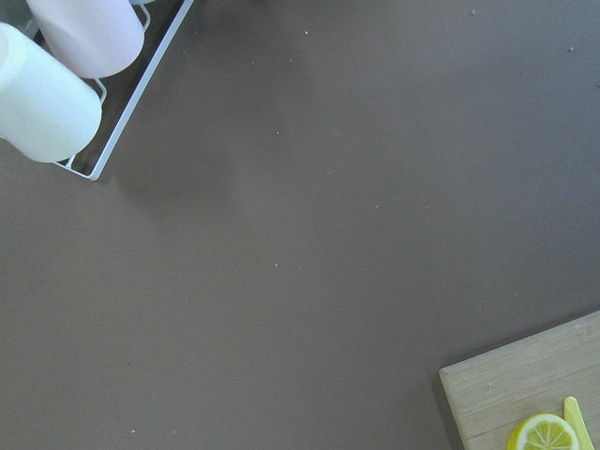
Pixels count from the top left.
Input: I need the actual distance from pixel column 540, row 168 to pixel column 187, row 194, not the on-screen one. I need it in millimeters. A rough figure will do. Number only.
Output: 364
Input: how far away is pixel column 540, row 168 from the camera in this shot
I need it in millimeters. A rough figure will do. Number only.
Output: 452
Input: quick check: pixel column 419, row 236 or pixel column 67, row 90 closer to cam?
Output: pixel column 67, row 90
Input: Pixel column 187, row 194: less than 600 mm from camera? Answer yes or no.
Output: yes
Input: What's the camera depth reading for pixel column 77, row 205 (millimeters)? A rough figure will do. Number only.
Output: 431
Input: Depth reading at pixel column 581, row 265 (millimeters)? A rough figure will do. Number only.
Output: 444
